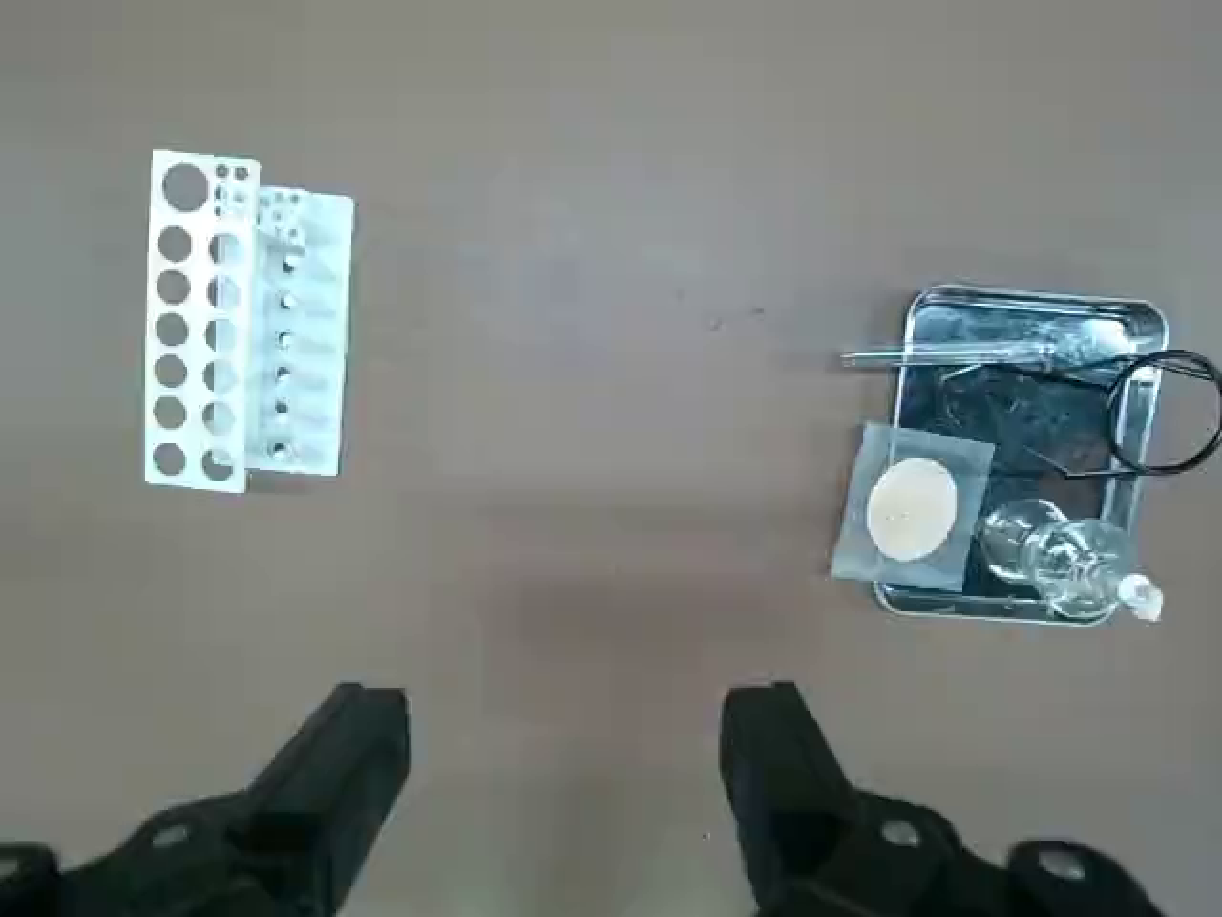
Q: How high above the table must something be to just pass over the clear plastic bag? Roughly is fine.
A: 3 cm
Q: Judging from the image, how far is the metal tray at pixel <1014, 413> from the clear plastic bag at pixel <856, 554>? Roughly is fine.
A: 17 cm
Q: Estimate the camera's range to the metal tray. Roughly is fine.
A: 59 cm
